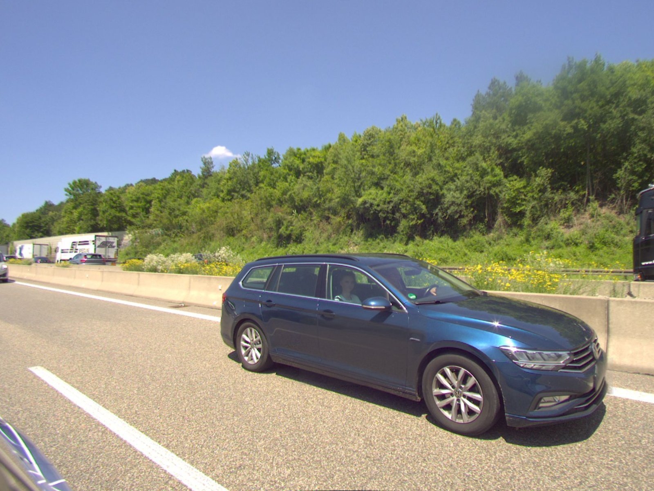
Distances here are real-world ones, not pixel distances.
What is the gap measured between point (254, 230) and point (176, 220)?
2321 cm

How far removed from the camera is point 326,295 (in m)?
5.44

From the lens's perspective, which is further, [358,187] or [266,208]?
[266,208]

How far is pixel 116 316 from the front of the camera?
33.5 feet

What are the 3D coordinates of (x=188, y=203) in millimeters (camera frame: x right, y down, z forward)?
(-26320, -7811, 79101)

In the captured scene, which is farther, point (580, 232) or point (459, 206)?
point (459, 206)

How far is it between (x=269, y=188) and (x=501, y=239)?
41.1 metres

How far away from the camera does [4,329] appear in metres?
8.57

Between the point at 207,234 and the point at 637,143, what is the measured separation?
61.9 m

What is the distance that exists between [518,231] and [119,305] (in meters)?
29.6

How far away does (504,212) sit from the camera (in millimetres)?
33743

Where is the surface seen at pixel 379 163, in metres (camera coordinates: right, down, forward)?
(5.65, -8.49, 42.97)

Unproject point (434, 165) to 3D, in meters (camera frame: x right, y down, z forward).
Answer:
(10.00, -7.20, 37.46)

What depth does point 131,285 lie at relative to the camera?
14.9 meters

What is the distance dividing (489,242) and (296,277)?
101 feet

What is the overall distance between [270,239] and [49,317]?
4229 cm

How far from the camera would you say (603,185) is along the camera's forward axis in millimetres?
33166

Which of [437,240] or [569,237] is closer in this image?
[569,237]

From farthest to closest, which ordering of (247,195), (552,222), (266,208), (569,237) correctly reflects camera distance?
1. (247,195)
2. (266,208)
3. (552,222)
4. (569,237)

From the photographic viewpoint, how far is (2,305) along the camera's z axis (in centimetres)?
1315

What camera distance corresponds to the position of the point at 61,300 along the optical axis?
14315mm

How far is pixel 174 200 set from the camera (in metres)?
80.6

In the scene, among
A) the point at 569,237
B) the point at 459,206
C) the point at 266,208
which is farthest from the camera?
the point at 266,208
